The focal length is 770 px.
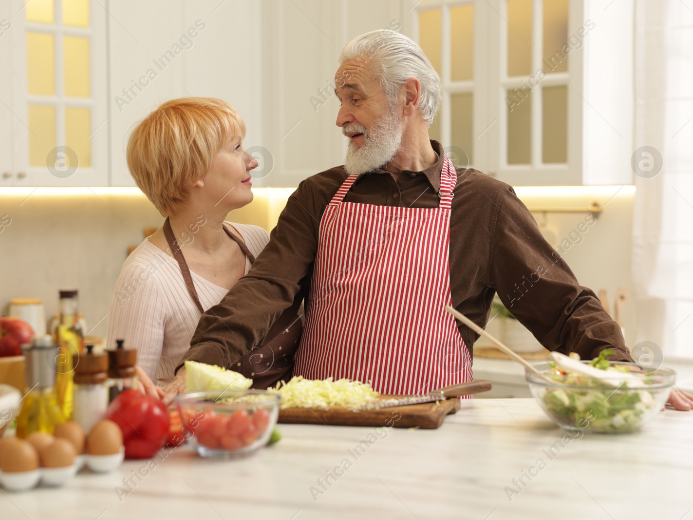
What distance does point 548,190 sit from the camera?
125 inches

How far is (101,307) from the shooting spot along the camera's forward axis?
3628 mm

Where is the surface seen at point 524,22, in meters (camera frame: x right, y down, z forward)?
(0.68, -0.90, 2.91)

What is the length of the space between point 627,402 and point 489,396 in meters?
1.77

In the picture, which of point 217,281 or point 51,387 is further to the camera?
point 217,281

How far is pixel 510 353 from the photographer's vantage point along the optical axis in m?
1.22

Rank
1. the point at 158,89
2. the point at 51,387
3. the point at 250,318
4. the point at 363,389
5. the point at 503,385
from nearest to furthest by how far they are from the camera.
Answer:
the point at 51,387
the point at 363,389
the point at 250,318
the point at 503,385
the point at 158,89

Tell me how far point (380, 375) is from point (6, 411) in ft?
3.11

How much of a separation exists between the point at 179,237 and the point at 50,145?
1444 mm

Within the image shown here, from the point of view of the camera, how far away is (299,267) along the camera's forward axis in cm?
189

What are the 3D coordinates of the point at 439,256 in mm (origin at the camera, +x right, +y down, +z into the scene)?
(220, -8, 1816)

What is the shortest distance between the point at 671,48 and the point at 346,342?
5.72 ft

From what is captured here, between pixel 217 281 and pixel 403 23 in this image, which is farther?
pixel 403 23

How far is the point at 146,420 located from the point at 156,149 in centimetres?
91

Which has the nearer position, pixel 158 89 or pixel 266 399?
pixel 266 399

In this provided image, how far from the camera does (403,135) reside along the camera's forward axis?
6.58ft

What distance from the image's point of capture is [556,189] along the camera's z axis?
124 inches

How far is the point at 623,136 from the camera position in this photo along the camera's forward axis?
2.89 metres

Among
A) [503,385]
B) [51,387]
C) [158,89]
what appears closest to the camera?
[51,387]

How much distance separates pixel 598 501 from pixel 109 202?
3.14m

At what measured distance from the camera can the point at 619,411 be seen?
118 cm

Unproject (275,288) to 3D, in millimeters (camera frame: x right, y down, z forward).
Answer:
(-166, 67, 1813)

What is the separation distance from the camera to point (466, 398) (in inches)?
71.6
